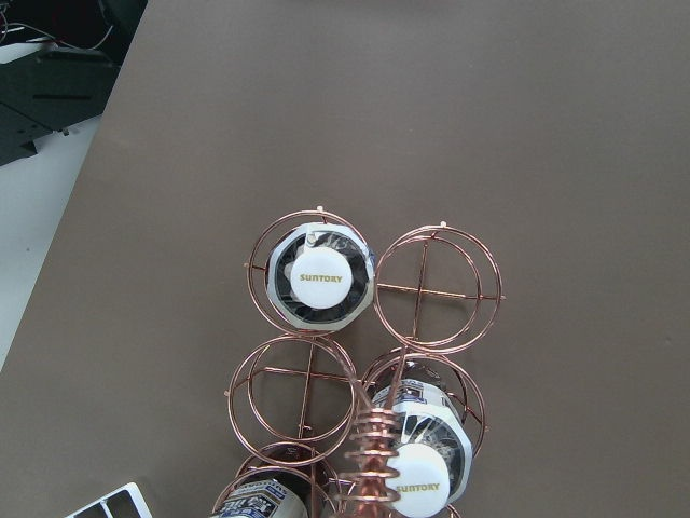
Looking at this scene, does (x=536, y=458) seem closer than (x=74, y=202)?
Yes

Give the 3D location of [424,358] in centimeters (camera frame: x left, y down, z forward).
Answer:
(-6.9, 8.5, 44.1)

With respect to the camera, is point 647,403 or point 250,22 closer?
point 647,403

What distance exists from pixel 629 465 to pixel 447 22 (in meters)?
0.43

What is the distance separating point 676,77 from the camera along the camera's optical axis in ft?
1.52

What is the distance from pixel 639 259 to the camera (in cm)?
45.0

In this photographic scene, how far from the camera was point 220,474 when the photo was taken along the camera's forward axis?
0.45 m

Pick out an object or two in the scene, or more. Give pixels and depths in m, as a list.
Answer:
- looped handle (372, 459): 0.244 m
- white cap (320, 278): 0.256 m

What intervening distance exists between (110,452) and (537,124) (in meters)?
0.49

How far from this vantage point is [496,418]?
1.455 feet

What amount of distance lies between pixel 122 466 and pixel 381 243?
0.31 metres

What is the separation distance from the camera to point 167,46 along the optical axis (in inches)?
18.98

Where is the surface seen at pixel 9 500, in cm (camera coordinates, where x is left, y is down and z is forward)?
(30.7, 21.7, 45.3)

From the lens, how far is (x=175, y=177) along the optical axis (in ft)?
1.55

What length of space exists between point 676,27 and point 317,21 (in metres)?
0.34

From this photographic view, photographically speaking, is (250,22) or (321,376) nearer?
(321,376)

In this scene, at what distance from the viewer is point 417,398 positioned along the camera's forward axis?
28.7 cm

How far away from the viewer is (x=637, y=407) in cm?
43.9
